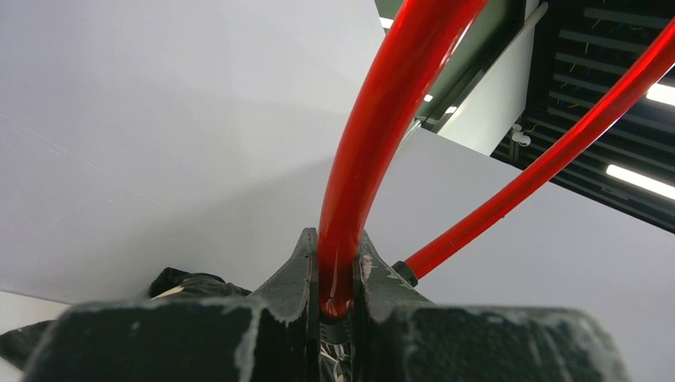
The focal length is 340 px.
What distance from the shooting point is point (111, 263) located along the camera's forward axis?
0.692 m

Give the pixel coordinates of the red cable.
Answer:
(374, 119)

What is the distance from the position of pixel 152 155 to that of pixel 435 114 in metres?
1.315

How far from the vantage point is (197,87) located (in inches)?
25.76

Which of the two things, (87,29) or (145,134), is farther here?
(145,134)

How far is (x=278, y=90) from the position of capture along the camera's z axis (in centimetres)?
79.0

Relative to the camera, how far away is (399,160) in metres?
1.176

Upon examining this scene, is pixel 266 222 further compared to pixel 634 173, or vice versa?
pixel 634 173

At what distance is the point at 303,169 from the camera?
96.9 cm

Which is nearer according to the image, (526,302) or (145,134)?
(145,134)

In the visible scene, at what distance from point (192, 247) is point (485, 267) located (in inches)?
29.56

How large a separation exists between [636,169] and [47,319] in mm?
2952

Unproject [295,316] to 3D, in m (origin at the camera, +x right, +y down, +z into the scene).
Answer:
(-0.009, 0.023, 0.062)

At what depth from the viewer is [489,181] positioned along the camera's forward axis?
1039 millimetres

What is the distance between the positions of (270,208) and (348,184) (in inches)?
34.56

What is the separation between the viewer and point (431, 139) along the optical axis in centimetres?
117.5

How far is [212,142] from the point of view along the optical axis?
0.729 m

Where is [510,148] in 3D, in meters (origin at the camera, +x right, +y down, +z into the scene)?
(1.348, -0.353, 2.750)
